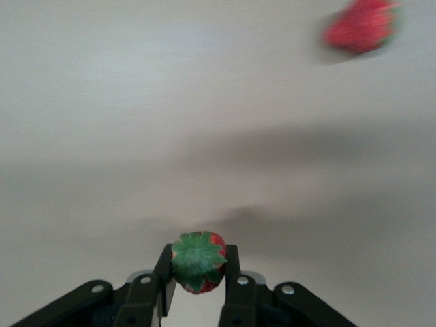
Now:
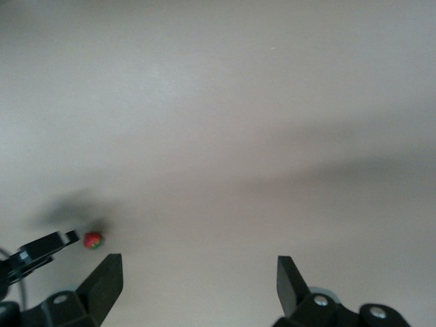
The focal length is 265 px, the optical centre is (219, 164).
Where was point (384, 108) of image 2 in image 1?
out of view
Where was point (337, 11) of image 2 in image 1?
out of view
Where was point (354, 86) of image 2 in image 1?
out of view
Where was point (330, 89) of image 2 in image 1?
out of view
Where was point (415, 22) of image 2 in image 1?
out of view
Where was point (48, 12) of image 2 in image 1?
out of view
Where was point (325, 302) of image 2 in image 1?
on the gripper
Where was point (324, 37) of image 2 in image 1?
out of view
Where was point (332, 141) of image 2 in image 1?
out of view
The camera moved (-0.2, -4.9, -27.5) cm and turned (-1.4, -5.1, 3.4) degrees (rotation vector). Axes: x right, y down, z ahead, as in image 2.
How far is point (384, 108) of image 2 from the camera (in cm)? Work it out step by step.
Same point in image 1: out of view, so can't triangulate
Depth ≈ 40.4 cm
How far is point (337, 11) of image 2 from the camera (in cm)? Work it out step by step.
Same point in image 1: out of view, so can't triangulate
Depth ≈ 38.1 cm
